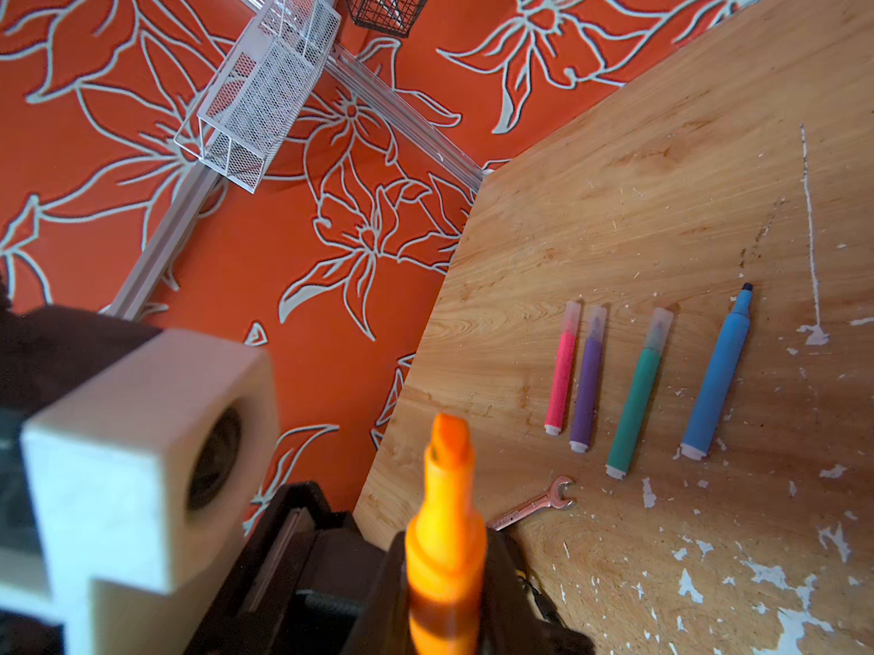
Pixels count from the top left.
### Forward distance along the gripper's pointing direction, fingertips to the blue pen located at (717,373)?
a: 15.6 cm
b: 58.5 cm
c: 30.2 cm
a

### if the hand moves 12 cm straight ahead, does it still fall short of the purple pen located at (586,378)
a: No
b: Yes
b

### Tell me whether the blue pen located at (717,373) is left or right of the end effector.
a: left
b: right
b

### What is the forward (approach-axis) distance from the jaw tips to the small silver wrench located at (534,505)?
a: 33.1 cm
b: 18.2 cm
b

### Is the green pen located at (637,396) beyond where the jaws end up after a 8 cm advance along their pointing direction?
a: No
b: Yes
b

### fingertips—the orange pen located at (445,532) distance?
a: 1.9 cm
b: 5.6 cm
c: 3.3 cm
c

### Whether the small silver wrench located at (534,505) is to the gripper's right.
a: Yes
b: No
a

